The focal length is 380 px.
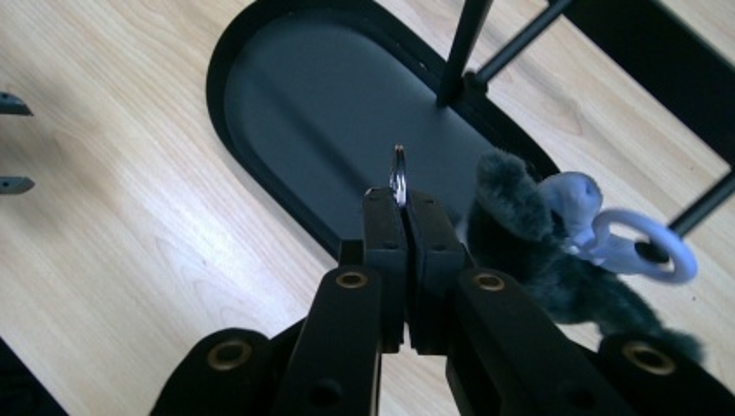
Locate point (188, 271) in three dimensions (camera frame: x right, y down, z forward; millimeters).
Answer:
(-138, 49, 291)

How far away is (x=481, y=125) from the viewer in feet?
0.94

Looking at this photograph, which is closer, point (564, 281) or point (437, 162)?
point (564, 281)

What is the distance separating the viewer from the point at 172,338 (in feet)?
0.94

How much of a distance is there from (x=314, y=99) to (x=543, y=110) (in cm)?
17.8

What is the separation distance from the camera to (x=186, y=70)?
0.31 meters

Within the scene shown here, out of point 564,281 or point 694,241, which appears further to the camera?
point 694,241

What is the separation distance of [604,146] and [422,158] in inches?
5.48

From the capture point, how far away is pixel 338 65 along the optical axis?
29.7cm

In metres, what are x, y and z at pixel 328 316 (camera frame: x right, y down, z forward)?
(-0.006, 0.018, 0.062)

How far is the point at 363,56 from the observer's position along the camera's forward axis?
297mm

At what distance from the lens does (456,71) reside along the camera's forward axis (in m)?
0.23

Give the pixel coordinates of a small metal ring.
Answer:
(399, 177)

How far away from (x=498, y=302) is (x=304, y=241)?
233 millimetres

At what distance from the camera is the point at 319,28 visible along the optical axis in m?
0.30

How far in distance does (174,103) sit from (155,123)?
23 mm

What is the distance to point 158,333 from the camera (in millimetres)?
288

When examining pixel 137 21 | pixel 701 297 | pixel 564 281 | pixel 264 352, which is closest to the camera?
pixel 264 352
